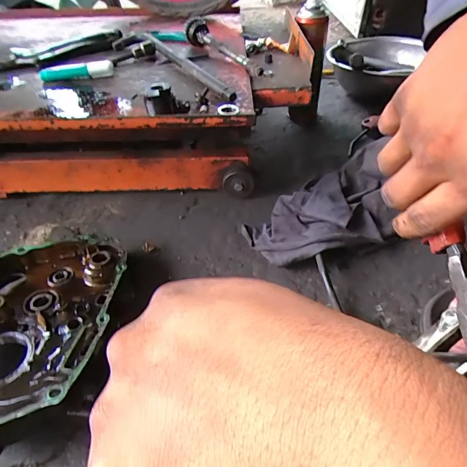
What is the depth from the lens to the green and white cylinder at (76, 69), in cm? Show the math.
Opposite edges: (39, 76), (114, 68)
Real size across the line of sight ~ 11.1 cm
Size in pixels = sqrt((114 - 39)**2 + (76 - 68)**2) = 75 px
Focal length ~ 350 px
Distance = focal length * real size / size in pixels = 350 * 11.1 / 75 = 51.8 cm
